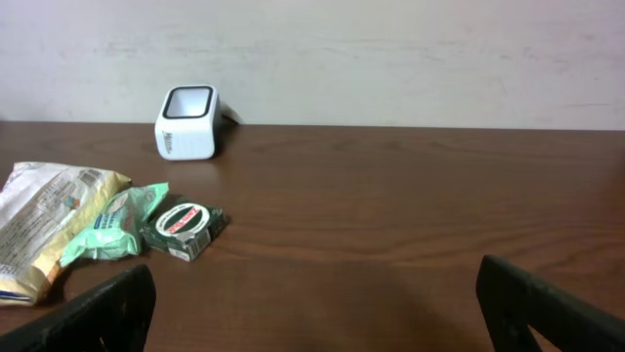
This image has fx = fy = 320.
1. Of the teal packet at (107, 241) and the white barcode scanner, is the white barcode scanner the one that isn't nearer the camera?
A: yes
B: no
A
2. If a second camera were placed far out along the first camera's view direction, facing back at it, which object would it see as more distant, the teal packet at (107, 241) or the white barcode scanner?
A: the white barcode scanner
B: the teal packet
B
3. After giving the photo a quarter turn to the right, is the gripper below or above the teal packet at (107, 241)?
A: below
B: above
A
